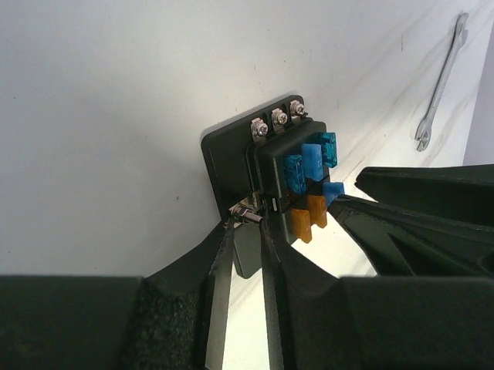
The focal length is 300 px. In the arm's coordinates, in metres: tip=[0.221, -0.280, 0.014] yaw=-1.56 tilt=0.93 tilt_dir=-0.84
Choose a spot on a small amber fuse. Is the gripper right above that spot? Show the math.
Small amber fuse: pixel (301, 216)
Going straight down, the gripper lands at: (235, 222)
Error right in the image ≈ 0.021 m
Error up in the image ≈ 0.005 m
Image right, in the arm's axes = (cos(yaw), sin(yaw)) = (cos(-1.56), sin(-1.56)) = (0.011, -1.000)
Image up, in the arm's axes = (-sin(yaw), cos(yaw)) = (1.000, 0.011)
Move = error right × image right + error up × image up = 0.021 × (0.011, -1.000) + 0.005 × (1.000, 0.011) = (0.005, -0.021) m
New position = tip + move = (0.221, -0.280) + (0.005, -0.021) = (0.226, -0.301) m
Distance to move = √(0.005² + (-0.021)²) = 0.022 m
Lined up (within 0.02 m)? 0.022 ≥ 0.02, so no
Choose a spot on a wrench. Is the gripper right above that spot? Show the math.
Wrench: pixel (424, 130)
Going straight down, the gripper lands at: (235, 222)
Error right in the image ≈ 0.283 m
Error up in the image ≈ 0.018 m
Image right, in the arm's axes = (cos(yaw), sin(yaw)) = (cos(-1.56), sin(-1.56)) = (0.011, -1.000)
Image up, in the arm's axes = (-sin(yaw), cos(yaw)) = (1.000, 0.011)
Move = error right × image right + error up × image up = 0.283 × (0.011, -1.000) + 0.018 × (1.000, 0.011) = (0.021, -0.283) m
New position = tip + move = (0.221, -0.280) + (0.021, -0.283) = (0.242, -0.563) m
Distance to move = √(0.021² + (-0.283)²) = 0.284 m
Lined up (within 0.02 m)? 0.284 ≥ 0.02, so no
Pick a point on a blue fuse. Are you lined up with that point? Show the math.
Blue fuse: pixel (311, 150)
Going straight down, the gripper lands at: (235, 222)
Error right in the image ≈ 0.024 m
Error up in the image ≈ 0.037 m
Image right, in the arm's axes = (cos(yaw), sin(yaw)) = (cos(-1.56), sin(-1.56)) = (0.011, -1.000)
Image up, in the arm's axes = (-sin(yaw), cos(yaw)) = (1.000, 0.011)
Move = error right × image right + error up × image up = 0.024 × (0.011, -1.000) + 0.037 × (1.000, 0.011) = (0.037, -0.024) m
New position = tip + move = (0.221, -0.280) + (0.037, -0.024) = (0.258, -0.304) m
Distance to move = √(0.037² + (-0.024)²) = 0.044 m
Lined up (within 0.02 m)? 0.044 ≥ 0.02, so no
